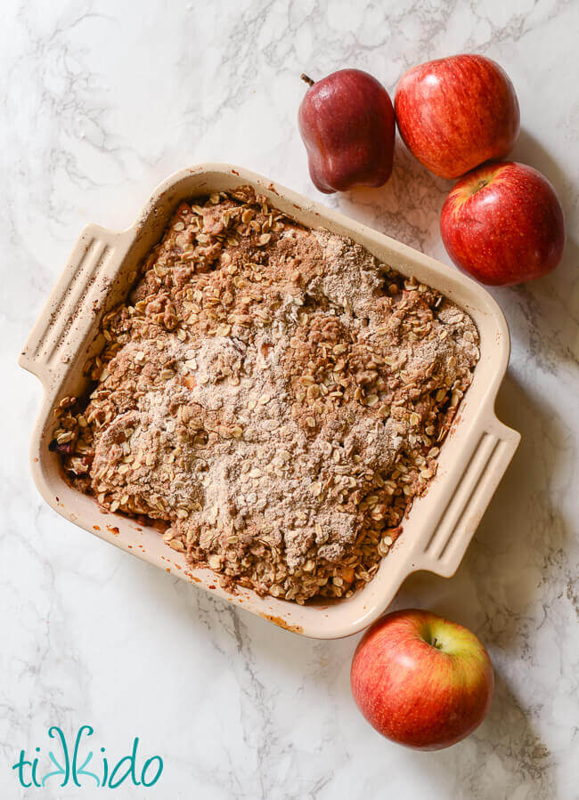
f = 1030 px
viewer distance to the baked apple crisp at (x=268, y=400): 584 millimetres.
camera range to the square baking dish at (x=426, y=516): 572 millimetres.
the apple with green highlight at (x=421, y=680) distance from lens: 565 millimetres.
